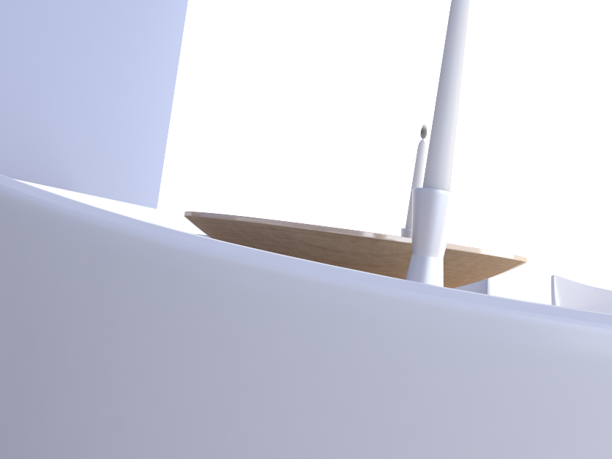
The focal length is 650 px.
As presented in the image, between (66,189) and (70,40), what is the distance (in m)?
0.59

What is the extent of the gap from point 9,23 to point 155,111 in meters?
1.32

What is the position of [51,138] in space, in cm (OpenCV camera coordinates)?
(-97, -35, 249)

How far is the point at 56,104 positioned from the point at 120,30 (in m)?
0.62

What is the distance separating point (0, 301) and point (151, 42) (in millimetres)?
3287

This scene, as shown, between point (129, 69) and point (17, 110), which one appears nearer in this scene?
point (17, 110)

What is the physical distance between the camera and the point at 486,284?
1.62 m

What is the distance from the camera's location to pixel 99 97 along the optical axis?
2825mm

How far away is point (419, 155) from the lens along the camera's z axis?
132 centimetres

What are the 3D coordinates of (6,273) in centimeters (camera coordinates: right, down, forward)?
(-9, 1, 20)

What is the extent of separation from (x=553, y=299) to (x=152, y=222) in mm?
1423

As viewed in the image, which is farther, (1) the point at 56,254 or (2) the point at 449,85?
(2) the point at 449,85

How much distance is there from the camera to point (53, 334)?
192 mm

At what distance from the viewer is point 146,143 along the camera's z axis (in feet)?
11.1

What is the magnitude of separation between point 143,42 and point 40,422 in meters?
3.22

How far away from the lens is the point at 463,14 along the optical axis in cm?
57

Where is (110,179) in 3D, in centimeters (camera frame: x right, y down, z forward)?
(-91, -23, 303)

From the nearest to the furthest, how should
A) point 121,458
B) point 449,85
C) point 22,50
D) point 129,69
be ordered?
point 121,458 → point 449,85 → point 22,50 → point 129,69

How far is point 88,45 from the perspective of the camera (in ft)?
8.74

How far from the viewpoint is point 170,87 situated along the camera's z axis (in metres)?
3.61

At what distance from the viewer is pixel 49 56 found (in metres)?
2.40

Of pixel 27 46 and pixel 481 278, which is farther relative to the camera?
pixel 27 46

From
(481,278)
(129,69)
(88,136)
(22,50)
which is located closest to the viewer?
(481,278)
